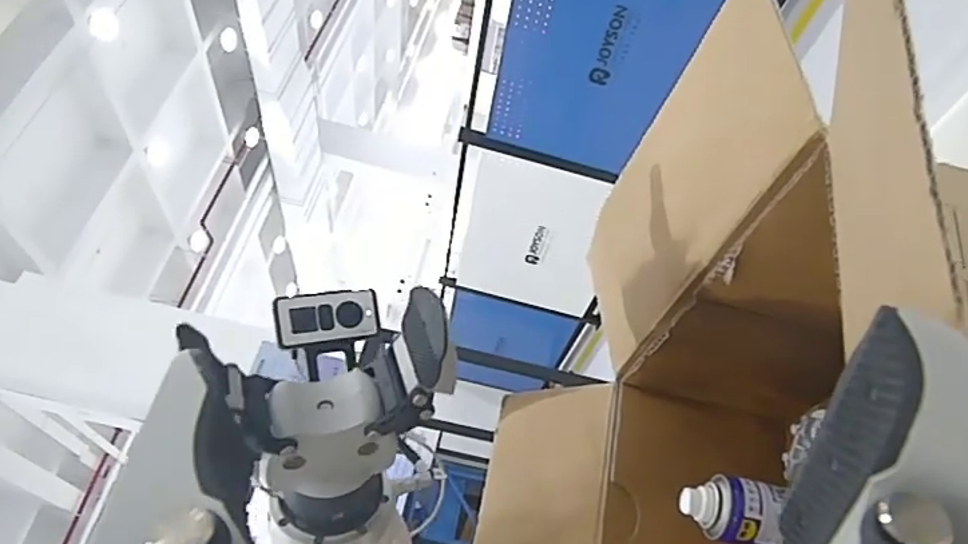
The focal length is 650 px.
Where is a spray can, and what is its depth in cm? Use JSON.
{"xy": [734, 509], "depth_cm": 40.8}
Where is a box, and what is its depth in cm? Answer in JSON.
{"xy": [753, 235], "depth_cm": 34.8}
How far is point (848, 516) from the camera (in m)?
0.080
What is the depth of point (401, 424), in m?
0.346
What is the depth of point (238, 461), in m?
0.099
